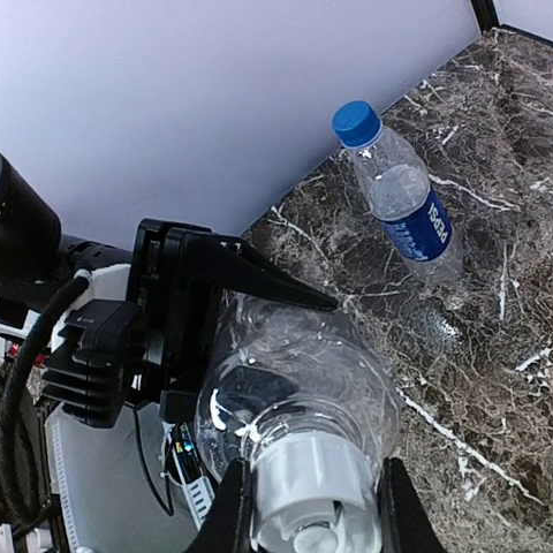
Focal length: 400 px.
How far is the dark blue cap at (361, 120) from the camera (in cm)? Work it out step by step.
Actual span: about 3.0 cm
Edges: (337, 136), (376, 112)
Apparent span = sqrt((376 - 337)^2 + (136 - 112)^2) = 46 px
Depth = focal length * actual span / apparent span = 400 * 3.0 / 46 = 26.1 cm
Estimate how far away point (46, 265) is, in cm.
17.9
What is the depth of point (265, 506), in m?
0.08
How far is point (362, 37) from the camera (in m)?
0.53
